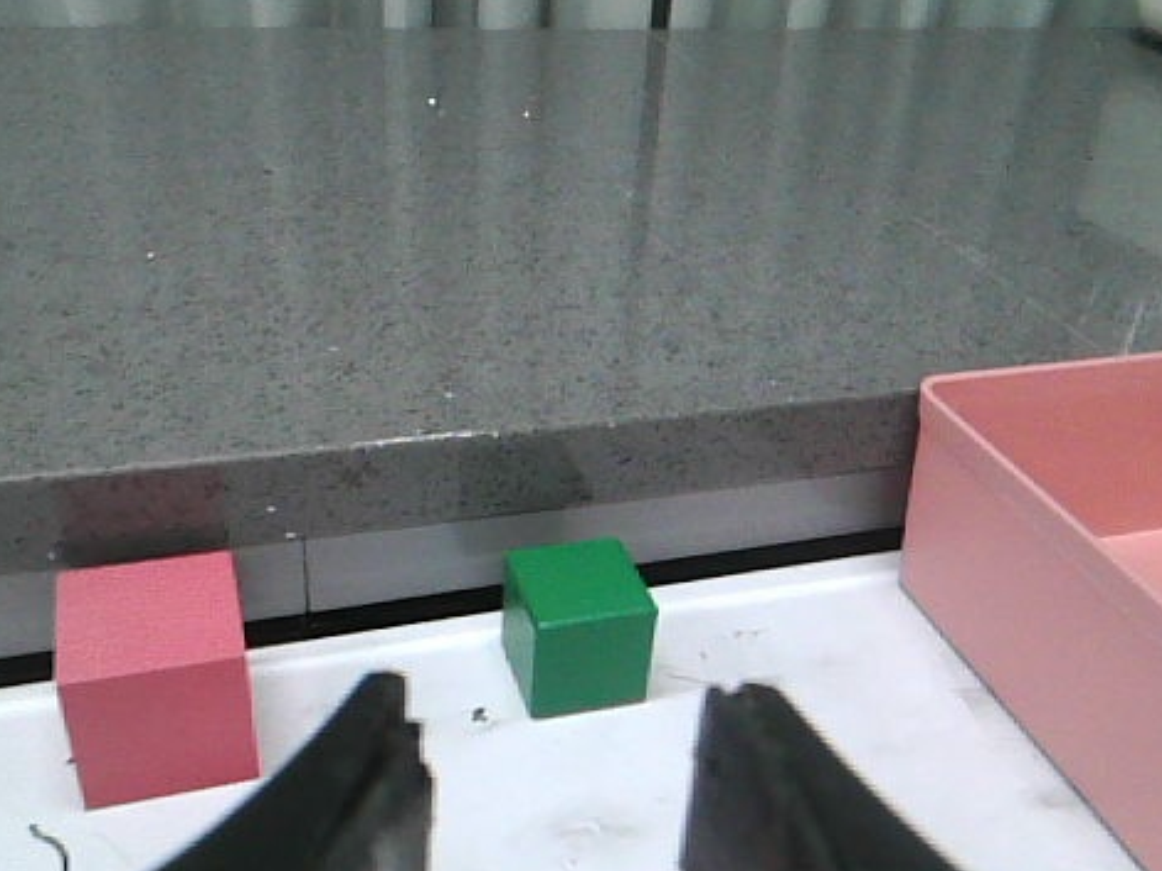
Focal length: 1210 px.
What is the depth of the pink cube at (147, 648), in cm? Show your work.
True span ≈ 8.2 cm
Endpoints: (137, 562), (166, 792)
Span in pixels = √((166 − 137)² + (792 − 562)²) = 232 px
Depth = focal length × true span / span in pixels = 1210 × 8.2 / 232 = 42.8 cm
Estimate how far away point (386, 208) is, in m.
0.651
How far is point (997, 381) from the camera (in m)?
0.520
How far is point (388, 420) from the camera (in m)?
0.469
